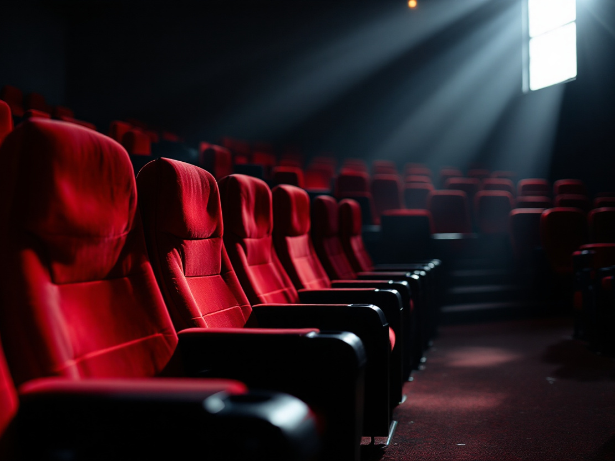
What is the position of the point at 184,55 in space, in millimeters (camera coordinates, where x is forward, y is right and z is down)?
(7929, -1915, -2742)

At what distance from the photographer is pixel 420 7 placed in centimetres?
794

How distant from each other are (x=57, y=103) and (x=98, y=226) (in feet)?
24.5

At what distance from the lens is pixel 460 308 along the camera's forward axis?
3674 mm

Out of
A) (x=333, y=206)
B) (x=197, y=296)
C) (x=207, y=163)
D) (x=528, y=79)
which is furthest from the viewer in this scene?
(x=528, y=79)

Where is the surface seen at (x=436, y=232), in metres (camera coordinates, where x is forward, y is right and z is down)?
(4.30, 1.09, 0.02)

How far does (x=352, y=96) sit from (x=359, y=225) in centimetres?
561

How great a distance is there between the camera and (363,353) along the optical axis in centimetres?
89

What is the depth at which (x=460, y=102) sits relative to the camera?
7960mm

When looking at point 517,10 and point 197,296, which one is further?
point 517,10

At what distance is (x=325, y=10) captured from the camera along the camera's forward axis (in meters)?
8.06

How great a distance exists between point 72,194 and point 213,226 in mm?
561

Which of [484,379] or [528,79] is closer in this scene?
[484,379]

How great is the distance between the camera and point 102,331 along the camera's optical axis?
845mm

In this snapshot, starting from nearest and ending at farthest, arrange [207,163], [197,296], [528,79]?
[197,296] → [207,163] → [528,79]

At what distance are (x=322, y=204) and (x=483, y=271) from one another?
2065 mm

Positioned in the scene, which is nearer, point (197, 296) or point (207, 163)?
point (197, 296)

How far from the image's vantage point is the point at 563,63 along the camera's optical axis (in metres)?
6.37

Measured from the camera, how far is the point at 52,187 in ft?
2.40

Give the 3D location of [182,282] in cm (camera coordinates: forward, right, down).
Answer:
(111, -27, 11)

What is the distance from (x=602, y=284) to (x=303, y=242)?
161 cm

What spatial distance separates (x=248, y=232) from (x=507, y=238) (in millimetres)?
3095

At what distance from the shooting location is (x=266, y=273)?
174 cm
